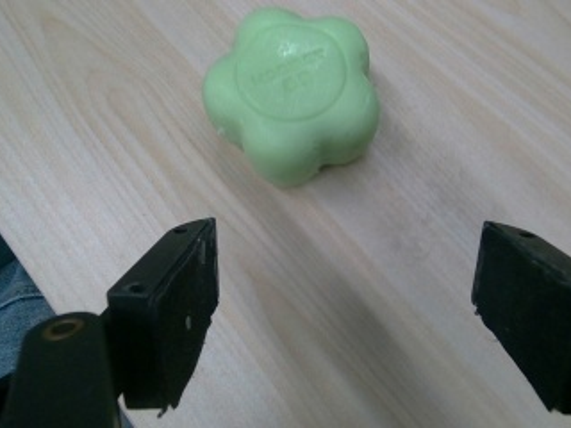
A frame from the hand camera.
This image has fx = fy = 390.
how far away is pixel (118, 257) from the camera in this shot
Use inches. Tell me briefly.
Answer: Looking through the camera, pixel (118, 257) is about 6.3 inches away.
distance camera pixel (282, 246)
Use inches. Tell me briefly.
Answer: Judging by eye, pixel (282, 246) is 6.2 inches from the camera.
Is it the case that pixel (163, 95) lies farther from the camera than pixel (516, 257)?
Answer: Yes
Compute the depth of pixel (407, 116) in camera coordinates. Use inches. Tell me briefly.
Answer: The camera's distance to pixel (407, 116) comes out to 6.5 inches.
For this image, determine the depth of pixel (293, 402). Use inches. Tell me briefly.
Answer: The camera is separated from pixel (293, 402) by 5.7 inches.
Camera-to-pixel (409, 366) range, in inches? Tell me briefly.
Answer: Pixel (409, 366) is at a depth of 5.6 inches.
